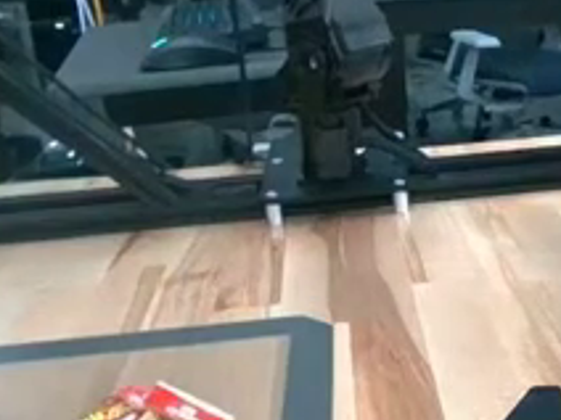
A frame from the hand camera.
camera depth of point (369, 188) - 755 millimeters
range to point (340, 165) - 755 millimeters
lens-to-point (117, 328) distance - 588 millimeters
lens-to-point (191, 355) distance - 534 millimeters
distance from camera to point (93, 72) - 1237 millimeters
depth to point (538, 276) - 571 millimeters
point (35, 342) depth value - 584 millimeters
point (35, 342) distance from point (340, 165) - 292 millimeters
